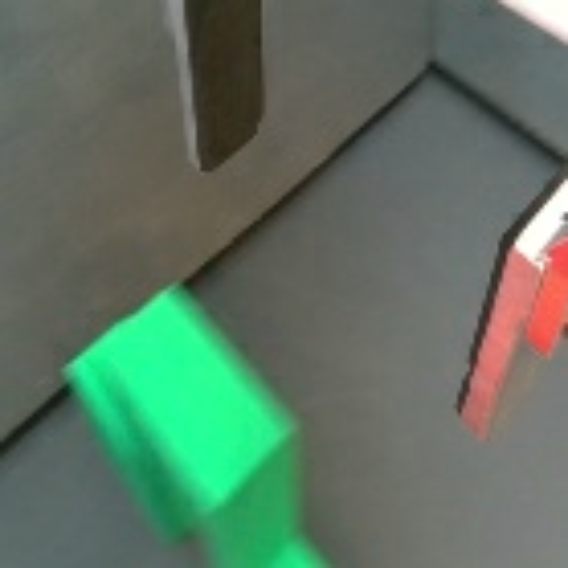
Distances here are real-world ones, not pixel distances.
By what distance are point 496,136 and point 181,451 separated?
0.300 m

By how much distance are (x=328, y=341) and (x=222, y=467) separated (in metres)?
0.156

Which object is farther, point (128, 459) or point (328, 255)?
point (328, 255)

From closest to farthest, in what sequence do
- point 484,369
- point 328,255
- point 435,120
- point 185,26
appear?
point 484,369 < point 185,26 < point 328,255 < point 435,120

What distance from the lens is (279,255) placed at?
1.199ft

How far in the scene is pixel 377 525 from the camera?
27.9cm

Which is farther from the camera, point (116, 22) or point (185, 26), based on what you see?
point (116, 22)

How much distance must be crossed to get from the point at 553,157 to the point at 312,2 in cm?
16.5

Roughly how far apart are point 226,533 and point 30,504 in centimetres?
14.5

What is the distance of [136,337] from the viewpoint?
0.687ft

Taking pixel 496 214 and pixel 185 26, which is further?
pixel 496 214

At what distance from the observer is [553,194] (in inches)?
4.32

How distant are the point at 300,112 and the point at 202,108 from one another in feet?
0.745

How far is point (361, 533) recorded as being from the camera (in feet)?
0.910

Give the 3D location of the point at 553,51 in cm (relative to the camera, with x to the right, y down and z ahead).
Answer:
(16.1, -10.4, 39.0)

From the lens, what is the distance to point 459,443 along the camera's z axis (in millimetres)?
299

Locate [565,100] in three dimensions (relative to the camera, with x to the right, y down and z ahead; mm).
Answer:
(169, -82, 387)

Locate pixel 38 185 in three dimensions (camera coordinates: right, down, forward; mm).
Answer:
(-116, -34, 310)

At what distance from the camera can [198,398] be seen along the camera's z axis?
19.7cm

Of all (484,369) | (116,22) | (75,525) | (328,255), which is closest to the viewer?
(484,369)

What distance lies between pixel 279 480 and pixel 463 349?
0.531 feet

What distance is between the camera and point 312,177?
399 mm

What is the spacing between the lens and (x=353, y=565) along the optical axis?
26.9 centimetres
